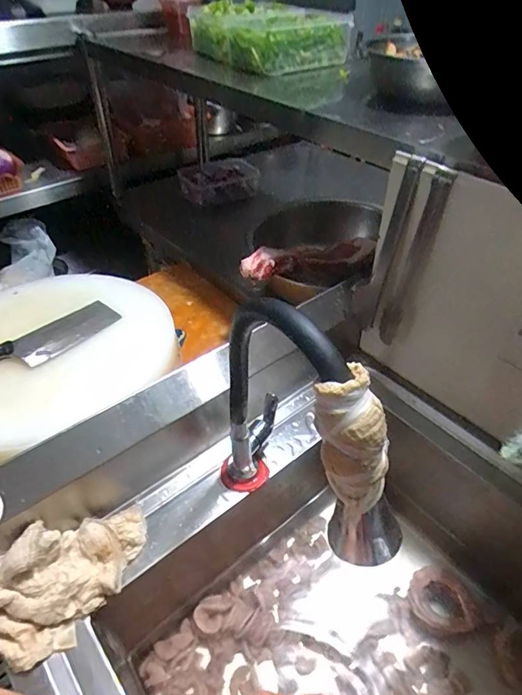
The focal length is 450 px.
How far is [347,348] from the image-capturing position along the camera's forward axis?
2.130 ft

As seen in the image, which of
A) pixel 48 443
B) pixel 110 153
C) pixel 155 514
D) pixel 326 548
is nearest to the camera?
pixel 48 443

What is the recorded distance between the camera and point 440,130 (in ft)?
1.703

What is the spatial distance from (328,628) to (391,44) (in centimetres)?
80.5

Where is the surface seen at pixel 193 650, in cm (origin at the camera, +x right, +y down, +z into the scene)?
(-8.4, 38.4, 56.8)

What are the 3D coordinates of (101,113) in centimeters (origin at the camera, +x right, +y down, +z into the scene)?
(-33.0, -48.8, 94.7)

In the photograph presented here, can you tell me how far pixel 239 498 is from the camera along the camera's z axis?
53.7 cm

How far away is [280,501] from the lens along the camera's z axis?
601 mm

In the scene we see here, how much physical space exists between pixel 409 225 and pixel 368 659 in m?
0.535

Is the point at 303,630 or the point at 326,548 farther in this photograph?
the point at 326,548

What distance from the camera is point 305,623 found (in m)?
0.583

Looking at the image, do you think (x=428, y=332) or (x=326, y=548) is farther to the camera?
(x=326, y=548)

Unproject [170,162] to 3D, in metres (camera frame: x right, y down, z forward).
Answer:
(-0.237, -0.485, 1.190)

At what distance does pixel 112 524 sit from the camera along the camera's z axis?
1.597 ft

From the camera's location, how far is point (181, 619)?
1.910ft

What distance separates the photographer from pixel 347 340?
64.0 cm

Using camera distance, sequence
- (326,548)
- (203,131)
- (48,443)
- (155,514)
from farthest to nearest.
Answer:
(203,131) → (326,548) → (155,514) → (48,443)

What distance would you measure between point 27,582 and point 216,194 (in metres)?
0.911

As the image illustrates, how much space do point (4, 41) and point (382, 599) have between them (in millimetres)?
866

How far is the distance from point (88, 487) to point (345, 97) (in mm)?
631

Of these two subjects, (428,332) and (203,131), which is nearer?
(428,332)

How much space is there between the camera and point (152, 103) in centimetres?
100.4

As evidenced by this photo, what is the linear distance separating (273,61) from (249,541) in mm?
687
